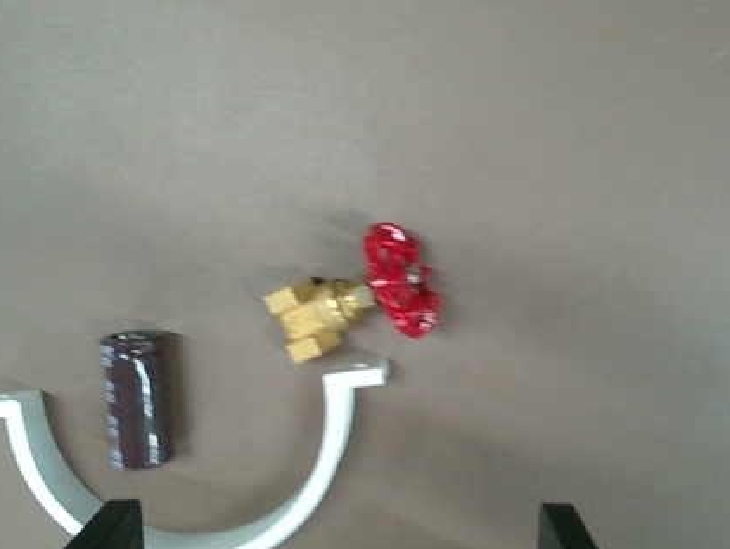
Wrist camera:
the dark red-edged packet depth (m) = can't see any dark red-edged packet
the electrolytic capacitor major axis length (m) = 0.064
